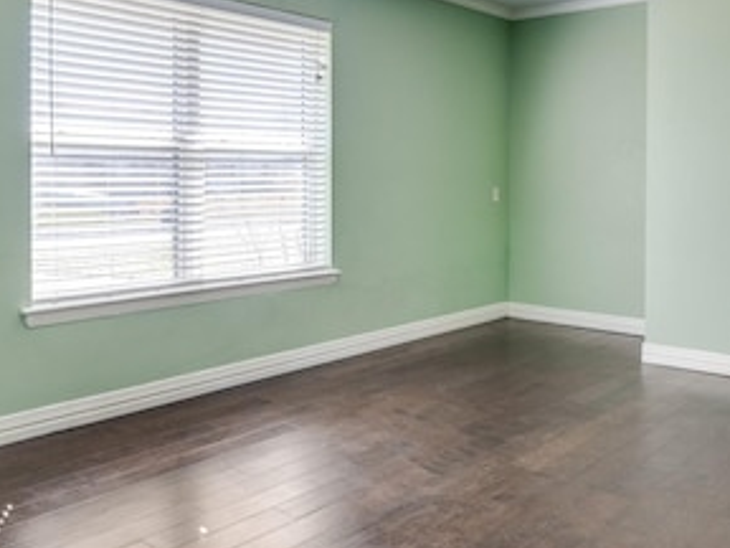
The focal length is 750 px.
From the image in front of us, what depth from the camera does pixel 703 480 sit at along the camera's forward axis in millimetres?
3153

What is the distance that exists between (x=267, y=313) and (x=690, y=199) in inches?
111

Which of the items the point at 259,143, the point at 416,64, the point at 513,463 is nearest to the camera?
the point at 513,463

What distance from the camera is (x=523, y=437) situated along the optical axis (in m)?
3.67

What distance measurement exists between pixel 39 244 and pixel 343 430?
1.71m

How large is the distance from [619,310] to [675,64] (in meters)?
2.07

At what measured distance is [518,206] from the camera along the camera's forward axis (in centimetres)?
651

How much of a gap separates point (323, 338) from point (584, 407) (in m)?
1.76

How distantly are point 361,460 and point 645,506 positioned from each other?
3.86 feet

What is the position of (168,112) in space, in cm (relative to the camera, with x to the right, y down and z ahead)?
(-106, -89, 402)

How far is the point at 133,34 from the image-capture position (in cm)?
382

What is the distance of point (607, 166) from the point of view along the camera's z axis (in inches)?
234

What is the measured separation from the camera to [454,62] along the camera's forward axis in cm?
582

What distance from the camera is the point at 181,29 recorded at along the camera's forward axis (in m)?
4.03

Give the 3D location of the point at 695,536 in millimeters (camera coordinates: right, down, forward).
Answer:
(1150, 896, 2675)

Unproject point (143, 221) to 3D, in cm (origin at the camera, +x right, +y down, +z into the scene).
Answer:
(-118, -29, 400)

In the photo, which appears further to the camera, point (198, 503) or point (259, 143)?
point (259, 143)

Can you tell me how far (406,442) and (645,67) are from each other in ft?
12.2

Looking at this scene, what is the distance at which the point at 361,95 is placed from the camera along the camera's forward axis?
5.13 metres

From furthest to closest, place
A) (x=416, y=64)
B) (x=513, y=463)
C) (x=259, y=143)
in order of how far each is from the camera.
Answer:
(x=416, y=64), (x=259, y=143), (x=513, y=463)

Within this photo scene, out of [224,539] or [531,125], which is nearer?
[224,539]

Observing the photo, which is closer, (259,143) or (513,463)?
(513,463)

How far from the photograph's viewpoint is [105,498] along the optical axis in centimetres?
301
